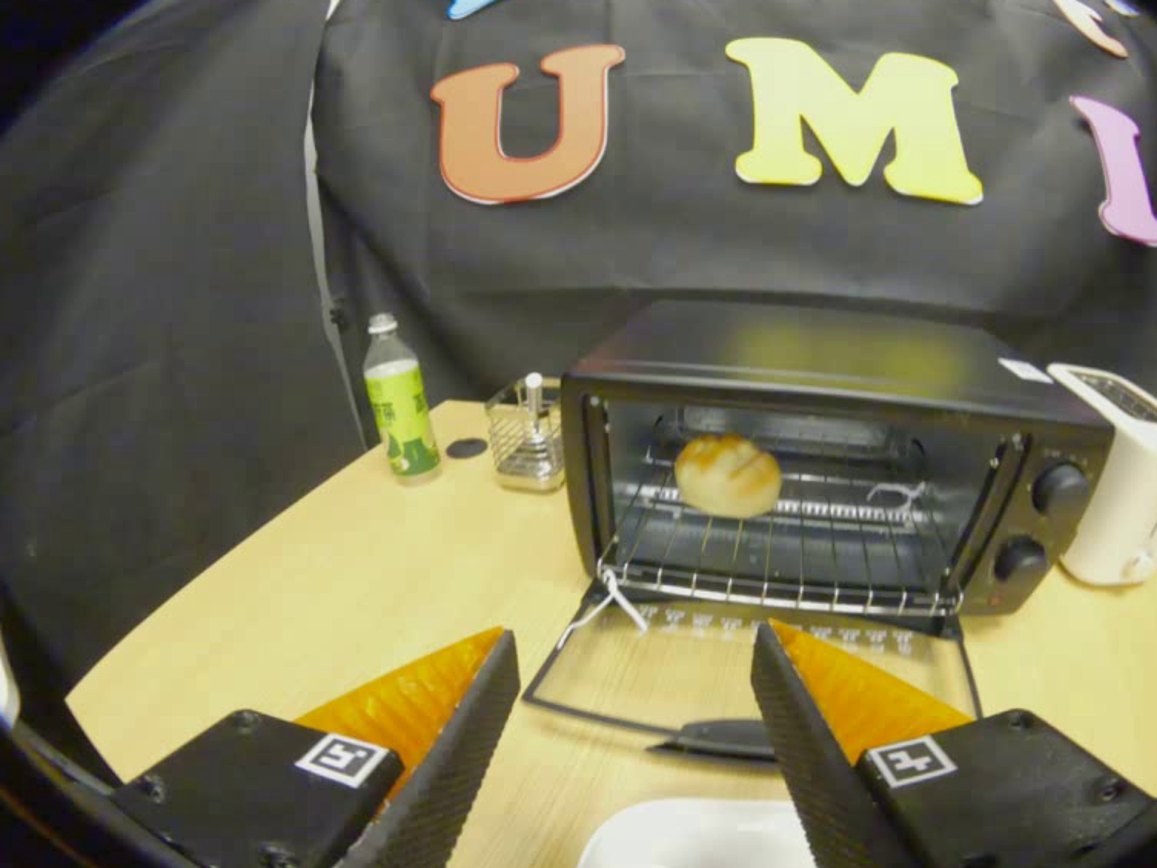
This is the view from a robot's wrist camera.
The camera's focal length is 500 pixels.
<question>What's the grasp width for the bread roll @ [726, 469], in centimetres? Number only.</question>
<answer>7.0</answer>
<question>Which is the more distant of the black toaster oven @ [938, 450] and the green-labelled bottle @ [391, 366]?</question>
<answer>green-labelled bottle</answer>
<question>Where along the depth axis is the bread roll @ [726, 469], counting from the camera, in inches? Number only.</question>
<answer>12.9</answer>
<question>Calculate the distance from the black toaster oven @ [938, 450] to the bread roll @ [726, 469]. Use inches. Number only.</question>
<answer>7.1</answer>
